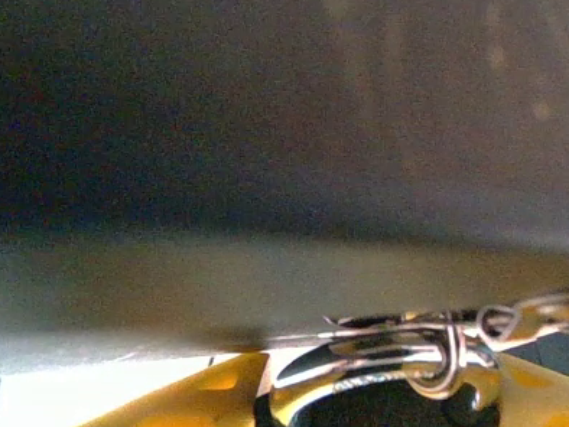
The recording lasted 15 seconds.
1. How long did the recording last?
The recording lasted 15 seconds.
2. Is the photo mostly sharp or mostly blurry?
Mostly blurry
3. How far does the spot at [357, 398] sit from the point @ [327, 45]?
5.0 centimeters
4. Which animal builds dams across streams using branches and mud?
The beaver
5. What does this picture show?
It is a blurry close-up of a large dark surface above a curved, shiny metal object with a wire-like loop, which has yellow parts on either side of it.
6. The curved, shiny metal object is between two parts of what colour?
Yellow
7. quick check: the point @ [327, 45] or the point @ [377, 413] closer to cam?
the point @ [327, 45]
